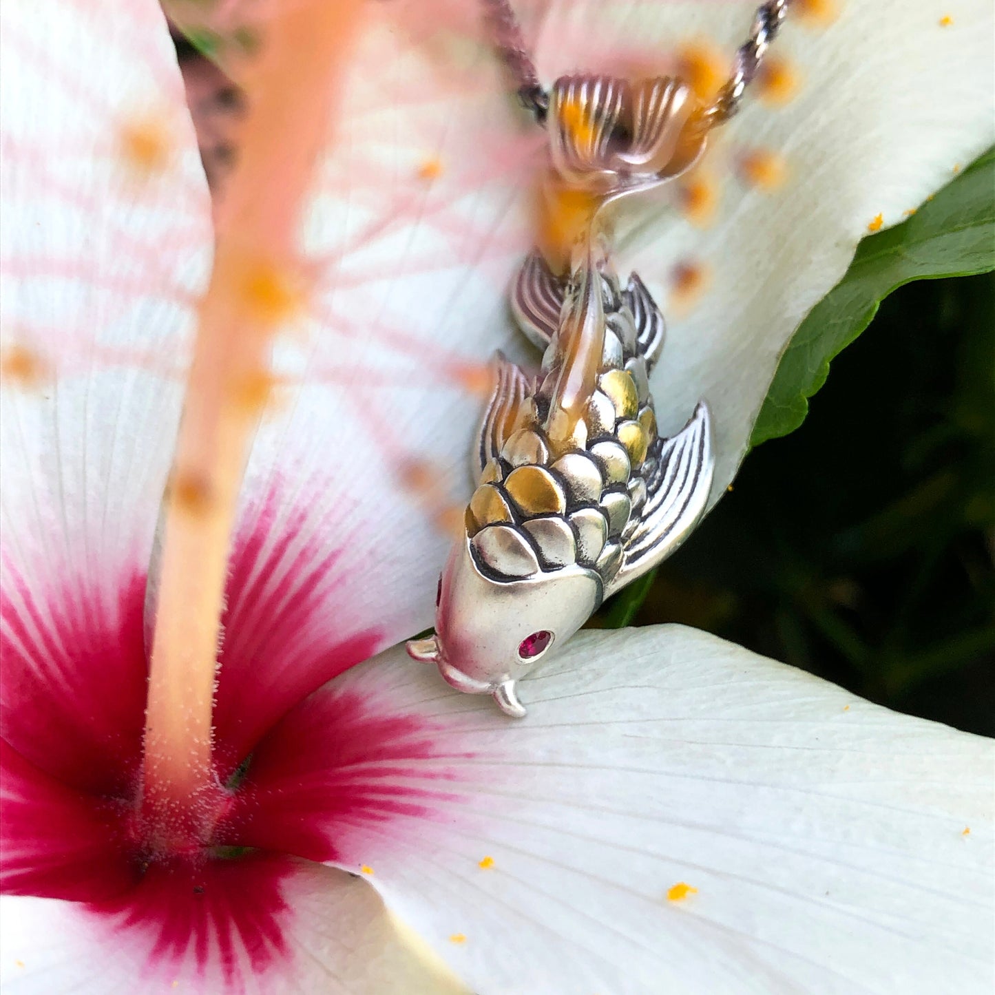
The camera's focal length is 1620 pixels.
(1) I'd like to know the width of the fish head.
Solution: Around 1.1 centimetres.
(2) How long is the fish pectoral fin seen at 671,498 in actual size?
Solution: Around 1.4 centimetres.
